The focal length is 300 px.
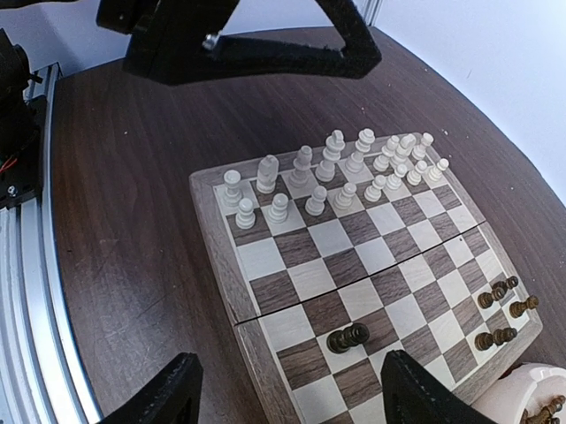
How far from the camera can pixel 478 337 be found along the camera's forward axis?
0.209 meters

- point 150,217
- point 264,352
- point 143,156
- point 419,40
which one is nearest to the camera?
point 264,352

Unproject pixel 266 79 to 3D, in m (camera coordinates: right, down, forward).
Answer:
(-0.030, -0.188, 0.408)

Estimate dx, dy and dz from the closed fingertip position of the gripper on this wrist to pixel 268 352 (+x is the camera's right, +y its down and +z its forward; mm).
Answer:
(-15, 43, 98)

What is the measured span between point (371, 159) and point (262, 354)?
0.733 feet

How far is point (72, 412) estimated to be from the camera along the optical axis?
152 mm

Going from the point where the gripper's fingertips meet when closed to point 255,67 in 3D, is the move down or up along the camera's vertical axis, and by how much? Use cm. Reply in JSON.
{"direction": "up", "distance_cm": 10.2}

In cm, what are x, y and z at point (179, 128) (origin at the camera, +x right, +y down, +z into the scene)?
(-12.6, -9.5, 32.9)

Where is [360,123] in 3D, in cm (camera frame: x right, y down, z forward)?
(9.8, -11.5, 38.2)

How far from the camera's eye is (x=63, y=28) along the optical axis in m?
0.344

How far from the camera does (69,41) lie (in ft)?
1.205

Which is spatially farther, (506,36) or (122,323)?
(506,36)

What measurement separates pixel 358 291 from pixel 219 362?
12.0 centimetres

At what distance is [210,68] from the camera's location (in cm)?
8.5

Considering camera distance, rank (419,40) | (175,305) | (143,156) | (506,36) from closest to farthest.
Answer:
(175,305), (143,156), (506,36), (419,40)

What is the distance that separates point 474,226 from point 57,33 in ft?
2.232

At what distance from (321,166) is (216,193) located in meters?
0.098

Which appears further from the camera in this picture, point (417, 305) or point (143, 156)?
point (143, 156)

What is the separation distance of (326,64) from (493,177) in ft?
1.345

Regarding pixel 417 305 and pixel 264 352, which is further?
pixel 417 305

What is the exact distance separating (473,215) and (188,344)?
311mm

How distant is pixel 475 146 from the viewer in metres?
0.414

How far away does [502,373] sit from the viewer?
196 millimetres

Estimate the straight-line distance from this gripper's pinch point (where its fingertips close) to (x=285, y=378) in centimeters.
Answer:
10.8

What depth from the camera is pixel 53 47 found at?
14.15 inches

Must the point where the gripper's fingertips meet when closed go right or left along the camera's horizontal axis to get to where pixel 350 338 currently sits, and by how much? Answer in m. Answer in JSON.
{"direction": "right", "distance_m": 0.036}

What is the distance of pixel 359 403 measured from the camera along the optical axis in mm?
177
